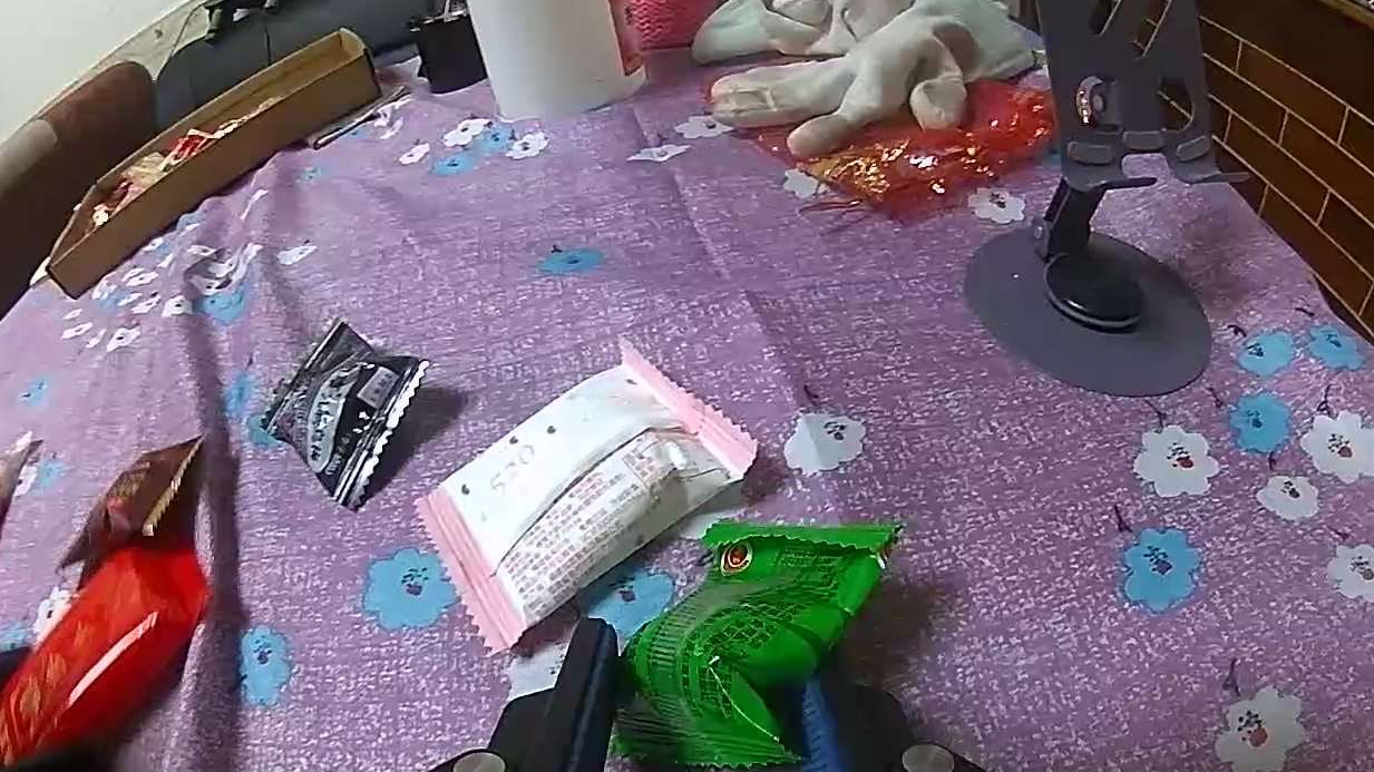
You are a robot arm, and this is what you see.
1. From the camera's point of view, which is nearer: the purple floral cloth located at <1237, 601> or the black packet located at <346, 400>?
the purple floral cloth
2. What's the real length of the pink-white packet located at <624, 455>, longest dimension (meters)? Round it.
roughly 0.07 meters
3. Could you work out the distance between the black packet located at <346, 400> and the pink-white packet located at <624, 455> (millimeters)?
roughly 87 millimeters
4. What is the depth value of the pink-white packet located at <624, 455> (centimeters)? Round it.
roughly 14 centimeters
